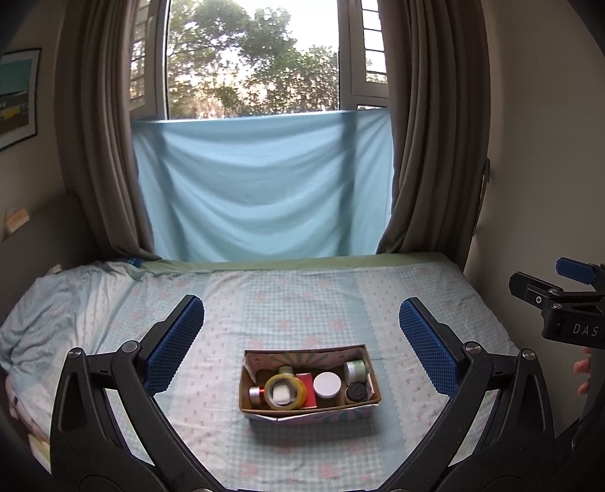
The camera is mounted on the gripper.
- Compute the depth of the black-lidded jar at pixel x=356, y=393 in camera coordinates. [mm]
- 460 millimeters
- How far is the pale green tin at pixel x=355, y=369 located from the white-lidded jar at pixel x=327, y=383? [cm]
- 7.9 centimeters
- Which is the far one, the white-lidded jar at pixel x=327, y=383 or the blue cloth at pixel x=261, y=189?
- the blue cloth
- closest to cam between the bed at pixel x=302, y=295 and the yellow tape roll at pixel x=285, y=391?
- the yellow tape roll
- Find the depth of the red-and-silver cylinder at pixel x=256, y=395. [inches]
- 18.0 inches
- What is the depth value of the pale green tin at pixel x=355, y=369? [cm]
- 50.3 centimeters
